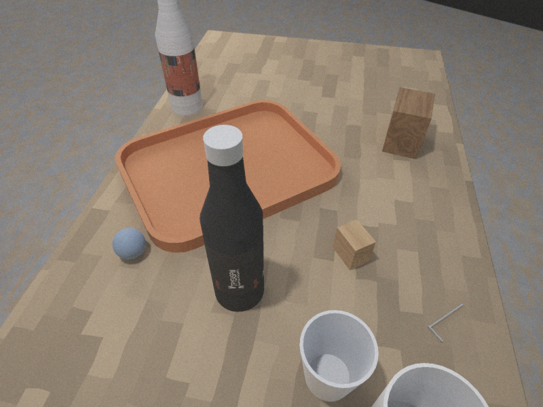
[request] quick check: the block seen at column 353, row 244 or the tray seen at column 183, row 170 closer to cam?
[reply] the block
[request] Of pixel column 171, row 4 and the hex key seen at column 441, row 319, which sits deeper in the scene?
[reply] pixel column 171, row 4
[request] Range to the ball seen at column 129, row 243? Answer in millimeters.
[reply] 463 mm
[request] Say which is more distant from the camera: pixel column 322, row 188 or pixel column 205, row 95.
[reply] pixel column 205, row 95
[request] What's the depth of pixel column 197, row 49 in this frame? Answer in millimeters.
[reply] 881 mm
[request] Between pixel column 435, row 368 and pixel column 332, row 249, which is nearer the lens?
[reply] pixel column 435, row 368
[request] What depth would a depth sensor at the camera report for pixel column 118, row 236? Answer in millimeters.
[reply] 466 mm
